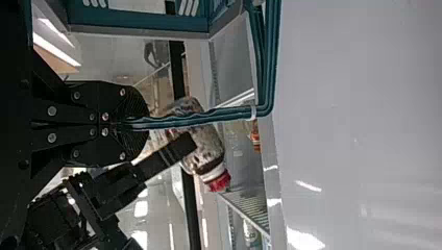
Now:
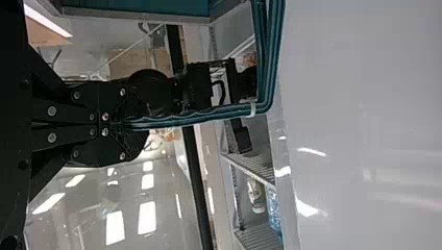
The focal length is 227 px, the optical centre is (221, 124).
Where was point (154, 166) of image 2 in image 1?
[150, 193]
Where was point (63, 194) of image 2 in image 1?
hidden
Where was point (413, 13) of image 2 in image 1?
[398, 76]
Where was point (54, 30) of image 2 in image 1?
[64, 59]
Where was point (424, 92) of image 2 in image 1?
[412, 148]
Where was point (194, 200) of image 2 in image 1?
[187, 232]
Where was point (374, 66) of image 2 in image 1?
[364, 122]
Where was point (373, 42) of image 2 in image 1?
[363, 100]
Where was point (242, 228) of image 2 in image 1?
out of view
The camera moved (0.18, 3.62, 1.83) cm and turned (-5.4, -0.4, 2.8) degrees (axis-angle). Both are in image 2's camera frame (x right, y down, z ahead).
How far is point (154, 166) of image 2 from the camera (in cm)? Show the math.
Same point in image 1: (150, 193)
Lens distortion: small
Without the rotation = (150, 193) rotated by (5.4, 0.4, -2.8) degrees = (156, 173)
Parallax in y = 173 − 166 = 7 px, too small to triangulate
Estimated depth ≈ 78.0 cm
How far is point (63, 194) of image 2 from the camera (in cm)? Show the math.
Same point in image 1: hidden, so can't triangulate
Estimated depth ≈ 71.9 cm
